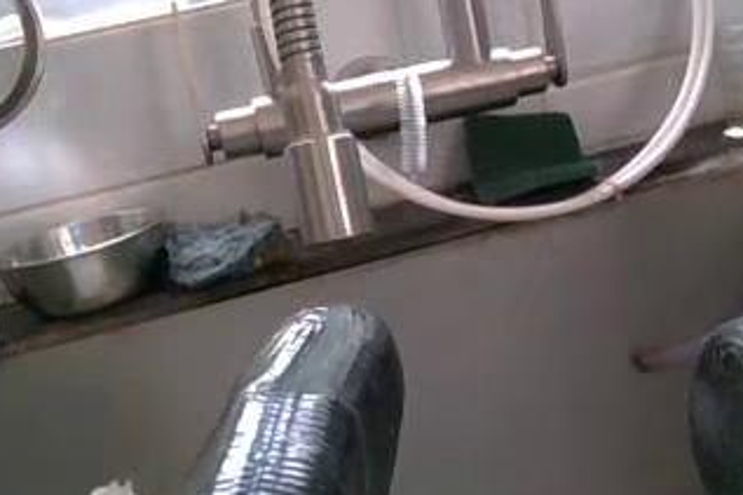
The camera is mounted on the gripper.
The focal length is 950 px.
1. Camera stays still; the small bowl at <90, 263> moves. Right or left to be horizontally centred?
right
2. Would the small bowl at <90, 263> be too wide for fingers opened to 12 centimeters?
No
